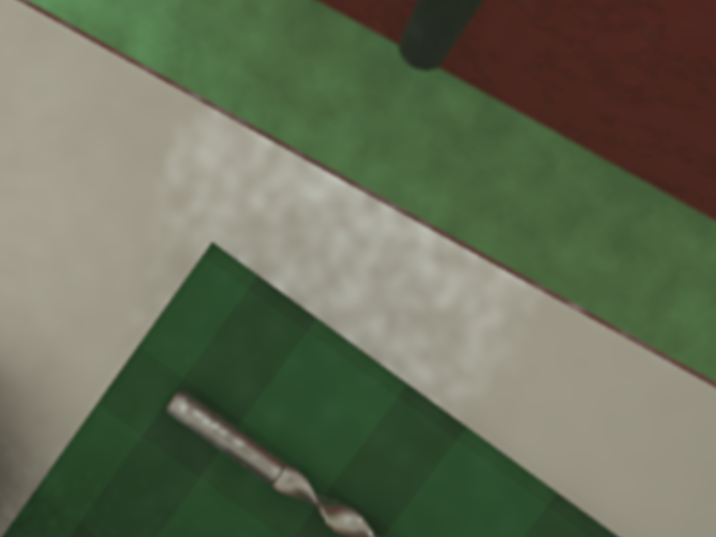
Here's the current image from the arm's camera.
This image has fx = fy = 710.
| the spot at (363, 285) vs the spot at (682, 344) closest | The spot at (363, 285). |
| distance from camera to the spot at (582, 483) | 23.9cm. |
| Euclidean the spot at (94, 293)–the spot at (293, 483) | 9.0cm. |
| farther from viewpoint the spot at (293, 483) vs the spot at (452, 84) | The spot at (452, 84). |
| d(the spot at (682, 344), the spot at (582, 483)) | 102.9cm. |
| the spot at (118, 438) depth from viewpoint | 22.3cm. |
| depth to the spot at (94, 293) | 22.6cm. |
